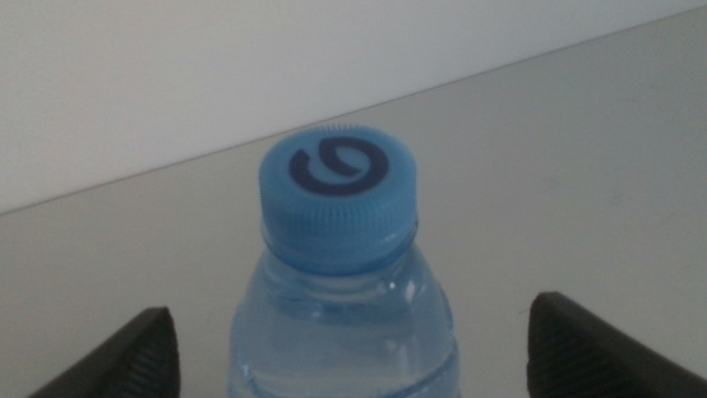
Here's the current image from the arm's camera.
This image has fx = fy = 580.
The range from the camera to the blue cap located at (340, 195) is 35.9 centimetres.
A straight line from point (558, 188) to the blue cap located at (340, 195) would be 13.5 centimetres long.
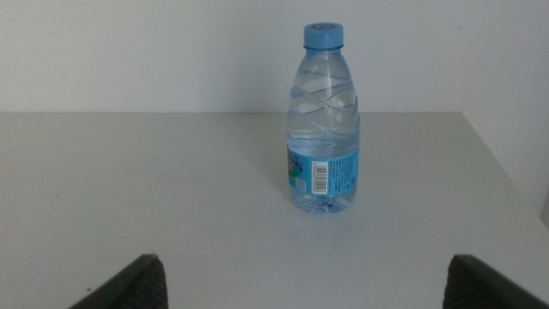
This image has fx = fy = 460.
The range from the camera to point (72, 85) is 63.4 centimetres.
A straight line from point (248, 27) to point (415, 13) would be 20.2 centimetres long.
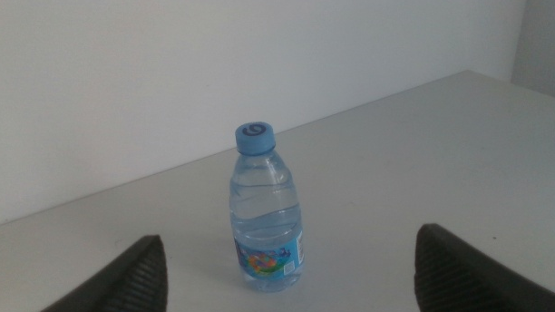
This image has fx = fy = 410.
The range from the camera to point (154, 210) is 52.7 centimetres.
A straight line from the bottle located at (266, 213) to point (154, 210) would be 23.0 centimetres long.
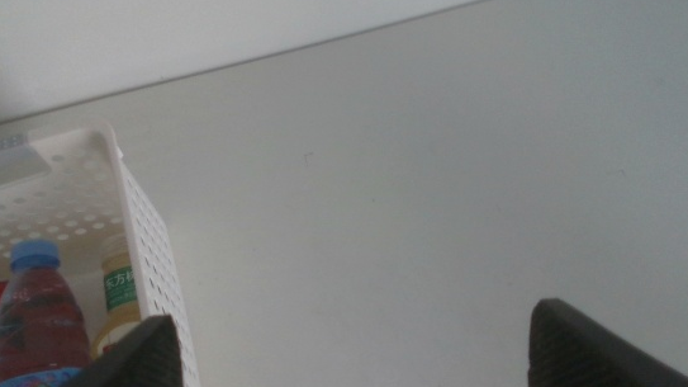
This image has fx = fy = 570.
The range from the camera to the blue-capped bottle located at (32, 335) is 35.7 centimetres.
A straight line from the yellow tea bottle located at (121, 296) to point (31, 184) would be 10.2 centimetres long.
